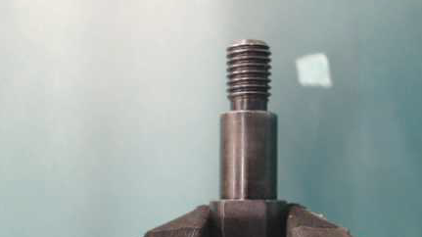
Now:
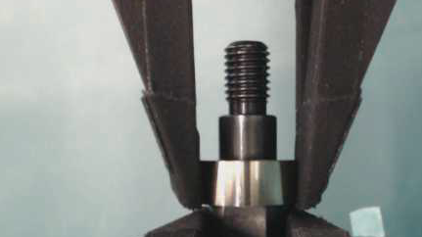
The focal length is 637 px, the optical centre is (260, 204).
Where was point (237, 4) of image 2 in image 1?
out of view
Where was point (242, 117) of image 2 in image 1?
moved
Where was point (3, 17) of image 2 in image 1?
out of view
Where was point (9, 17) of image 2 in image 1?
out of view
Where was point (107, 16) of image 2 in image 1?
out of view
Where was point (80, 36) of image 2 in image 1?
out of view
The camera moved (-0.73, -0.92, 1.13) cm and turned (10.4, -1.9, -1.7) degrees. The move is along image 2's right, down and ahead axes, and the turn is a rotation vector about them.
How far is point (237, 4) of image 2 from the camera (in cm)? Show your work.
In image 1: out of view, so can't triangulate
Depth ~ 29.0 cm
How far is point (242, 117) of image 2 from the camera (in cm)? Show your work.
In image 1: it moved, so can't triangulate
Depth ~ 15.2 cm
